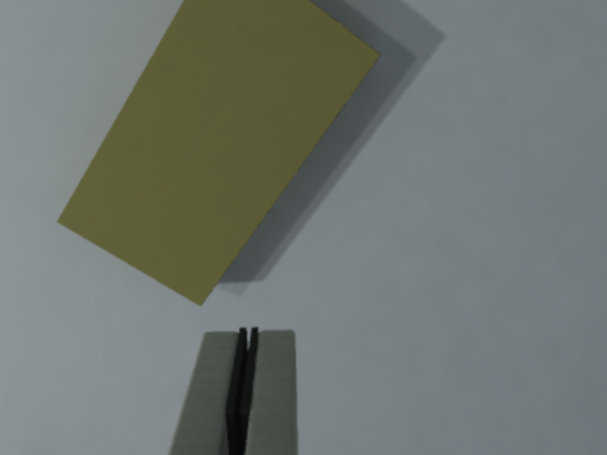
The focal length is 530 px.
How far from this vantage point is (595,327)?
0.478 metres

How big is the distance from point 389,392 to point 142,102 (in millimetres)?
335

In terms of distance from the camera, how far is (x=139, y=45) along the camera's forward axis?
38.4 centimetres

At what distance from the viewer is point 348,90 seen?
36.0 cm

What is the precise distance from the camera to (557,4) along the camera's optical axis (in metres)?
0.385

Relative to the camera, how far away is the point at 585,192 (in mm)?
434

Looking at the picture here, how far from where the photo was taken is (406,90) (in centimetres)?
40.2

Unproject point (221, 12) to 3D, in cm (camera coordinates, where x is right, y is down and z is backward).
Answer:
(-5.3, -13.8, -34.0)

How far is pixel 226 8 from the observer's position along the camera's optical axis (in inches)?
13.37

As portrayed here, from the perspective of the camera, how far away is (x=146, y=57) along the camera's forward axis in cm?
38.7

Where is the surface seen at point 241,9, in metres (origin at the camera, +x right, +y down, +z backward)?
(-0.040, -0.140, -0.340)

